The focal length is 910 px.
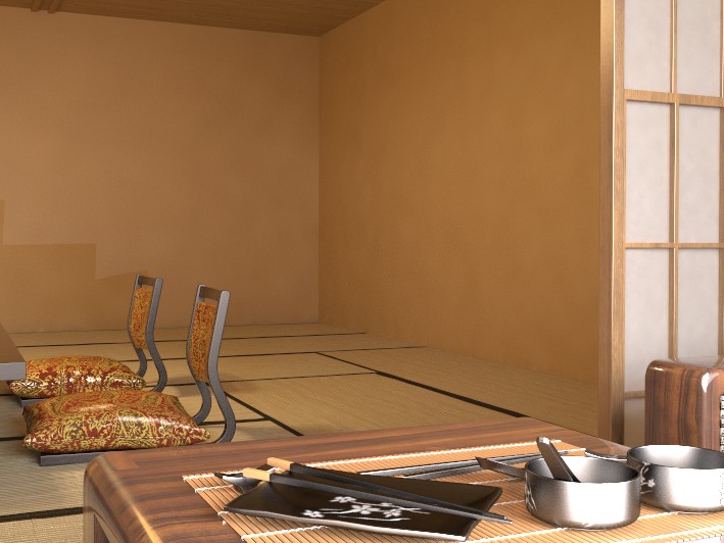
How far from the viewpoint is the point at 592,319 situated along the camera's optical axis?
460 cm

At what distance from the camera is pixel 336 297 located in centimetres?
756

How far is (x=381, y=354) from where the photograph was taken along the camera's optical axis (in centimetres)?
572

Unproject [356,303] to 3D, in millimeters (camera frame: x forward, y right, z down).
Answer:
(7190, -42, 254)

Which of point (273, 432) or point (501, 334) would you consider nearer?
point (273, 432)

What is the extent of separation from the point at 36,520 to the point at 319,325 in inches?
215

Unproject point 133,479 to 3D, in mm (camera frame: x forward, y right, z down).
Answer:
(789, -200, 182)

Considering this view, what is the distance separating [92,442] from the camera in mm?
2853

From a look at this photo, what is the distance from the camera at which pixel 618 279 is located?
5.83ft

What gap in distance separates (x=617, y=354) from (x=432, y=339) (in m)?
4.32

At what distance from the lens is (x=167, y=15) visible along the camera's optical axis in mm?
7083

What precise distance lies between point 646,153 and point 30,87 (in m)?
5.23

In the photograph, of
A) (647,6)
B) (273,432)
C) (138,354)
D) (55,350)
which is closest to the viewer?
(647,6)

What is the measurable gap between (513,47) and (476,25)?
447 mm

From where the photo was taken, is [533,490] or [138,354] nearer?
[533,490]

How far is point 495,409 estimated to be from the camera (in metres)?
3.87

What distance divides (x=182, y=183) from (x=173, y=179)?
3.3 inches

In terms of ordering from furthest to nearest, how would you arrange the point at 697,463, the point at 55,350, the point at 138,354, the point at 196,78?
the point at 196,78 > the point at 55,350 > the point at 138,354 > the point at 697,463

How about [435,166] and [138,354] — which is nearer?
[138,354]

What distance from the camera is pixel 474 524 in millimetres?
628

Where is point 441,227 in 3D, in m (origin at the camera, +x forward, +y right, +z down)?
(5.96, 0.52, -0.29)

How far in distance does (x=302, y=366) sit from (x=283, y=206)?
2870 mm

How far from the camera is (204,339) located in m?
3.26
